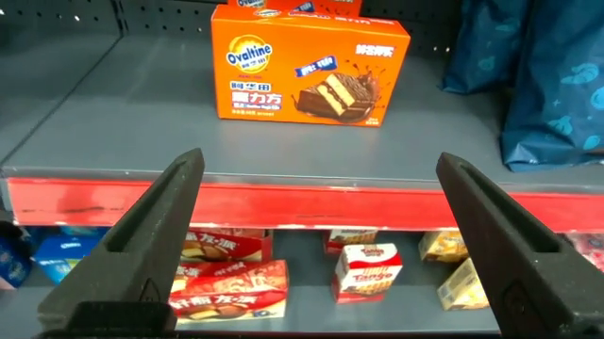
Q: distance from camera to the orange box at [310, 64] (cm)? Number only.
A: 28.8
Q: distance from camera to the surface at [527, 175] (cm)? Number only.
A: 30.4
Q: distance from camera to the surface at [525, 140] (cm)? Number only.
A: 31.1
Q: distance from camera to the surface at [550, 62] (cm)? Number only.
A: 29.5
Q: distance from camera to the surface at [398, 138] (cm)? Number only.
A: 32.8
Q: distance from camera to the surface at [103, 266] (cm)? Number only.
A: 6.9
